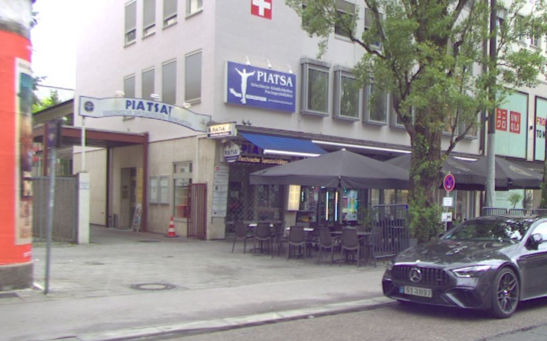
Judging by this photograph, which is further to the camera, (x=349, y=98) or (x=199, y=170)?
(x=349, y=98)

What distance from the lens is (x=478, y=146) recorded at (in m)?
29.1

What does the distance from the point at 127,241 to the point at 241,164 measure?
16.9ft

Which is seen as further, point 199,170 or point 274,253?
point 199,170

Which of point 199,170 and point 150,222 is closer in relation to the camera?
point 199,170

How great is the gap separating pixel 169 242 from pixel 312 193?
6875mm

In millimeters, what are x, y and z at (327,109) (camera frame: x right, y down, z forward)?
(2096, -2265, 22388)

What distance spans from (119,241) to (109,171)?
923cm

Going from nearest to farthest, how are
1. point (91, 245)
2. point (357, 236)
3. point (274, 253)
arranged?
point (357, 236)
point (274, 253)
point (91, 245)

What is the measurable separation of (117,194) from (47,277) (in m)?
15.9

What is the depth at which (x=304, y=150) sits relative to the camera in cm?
1841

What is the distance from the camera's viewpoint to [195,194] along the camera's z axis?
20.4 metres

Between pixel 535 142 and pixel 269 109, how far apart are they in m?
18.8

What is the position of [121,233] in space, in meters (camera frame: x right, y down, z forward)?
(-5.65, 2.28, 21.82)

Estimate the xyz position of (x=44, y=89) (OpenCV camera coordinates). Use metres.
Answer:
(-29.13, -9.86, 76.53)

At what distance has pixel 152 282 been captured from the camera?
10.4 metres

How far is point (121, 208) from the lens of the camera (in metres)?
25.8

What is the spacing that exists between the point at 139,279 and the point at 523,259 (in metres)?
6.61

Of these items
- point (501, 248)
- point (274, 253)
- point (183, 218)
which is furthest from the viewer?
point (183, 218)

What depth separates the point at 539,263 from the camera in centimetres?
857

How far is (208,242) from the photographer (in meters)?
18.4

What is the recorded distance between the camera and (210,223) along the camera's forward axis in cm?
1959

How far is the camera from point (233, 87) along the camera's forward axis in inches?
786
